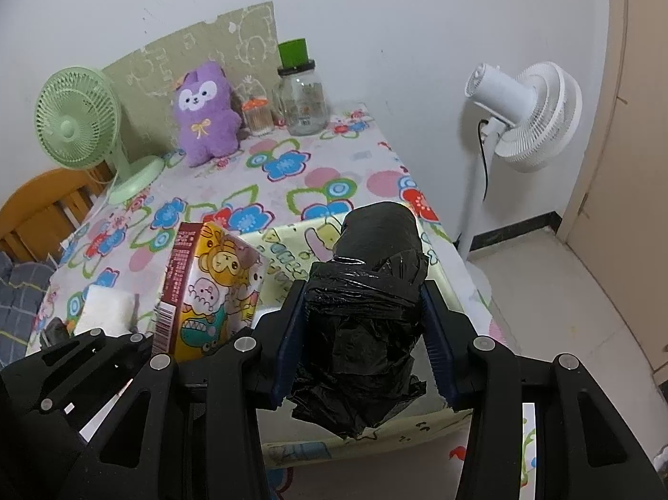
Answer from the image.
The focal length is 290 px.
Question: Grasp planning: width of the black plastic bag at (x=354, y=380)? Measure in cm.
Answer: 4.1 centimeters.

Question: What distance separates the black plastic bag at (x=354, y=380) from the purple plush at (x=208, y=123)? Measure in cm.
Answer: 55.5 centimeters.

